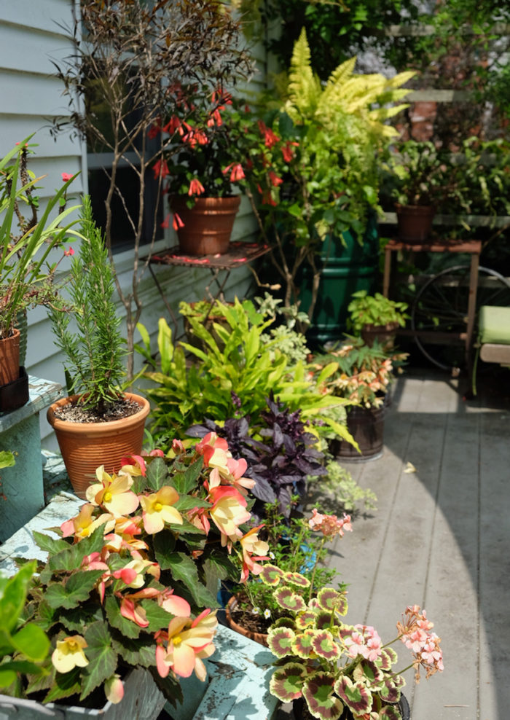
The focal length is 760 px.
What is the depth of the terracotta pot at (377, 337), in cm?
472.3
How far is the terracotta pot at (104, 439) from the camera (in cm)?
217.8
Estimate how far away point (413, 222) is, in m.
5.246
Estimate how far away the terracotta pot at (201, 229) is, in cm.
378.1
